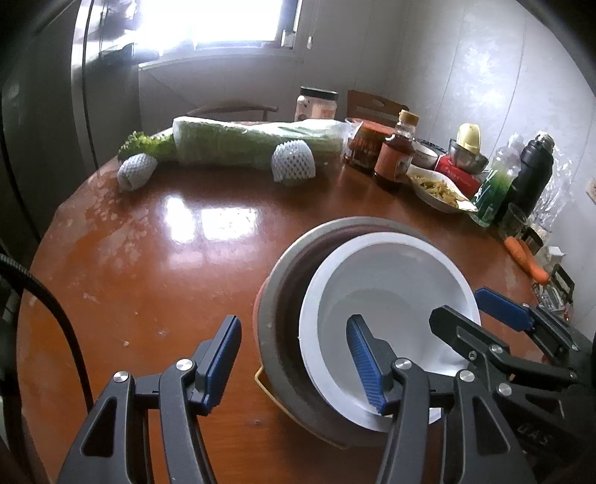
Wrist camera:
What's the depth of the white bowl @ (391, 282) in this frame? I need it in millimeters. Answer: approx. 148 millimeters
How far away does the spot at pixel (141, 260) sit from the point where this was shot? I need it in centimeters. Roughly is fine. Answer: approx. 20 centimeters
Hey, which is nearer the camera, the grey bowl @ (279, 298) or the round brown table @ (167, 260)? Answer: the grey bowl
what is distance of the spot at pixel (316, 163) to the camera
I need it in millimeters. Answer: approx. 369 millimeters
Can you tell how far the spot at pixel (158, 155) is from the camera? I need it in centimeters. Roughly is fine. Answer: approx. 29 centimeters
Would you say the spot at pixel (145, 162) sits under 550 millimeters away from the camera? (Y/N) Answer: Y
